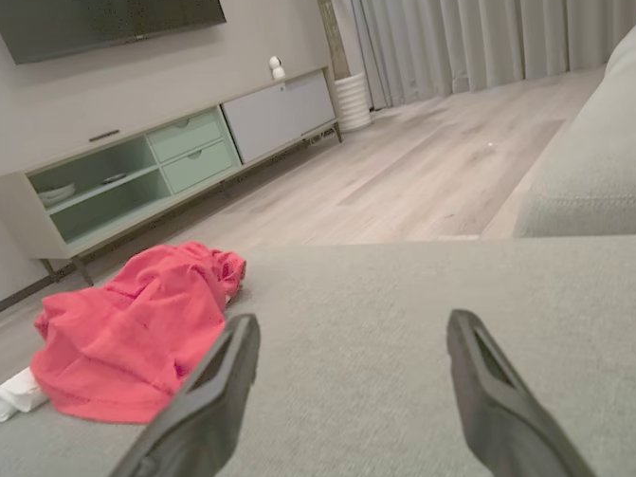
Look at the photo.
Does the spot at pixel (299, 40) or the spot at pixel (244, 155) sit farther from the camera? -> The spot at pixel (299, 40)
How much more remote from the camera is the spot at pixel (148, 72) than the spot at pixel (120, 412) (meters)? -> ~2.30 metres
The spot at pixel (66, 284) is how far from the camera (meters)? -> ~2.10 metres
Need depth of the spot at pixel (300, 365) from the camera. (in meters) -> ~0.31 metres
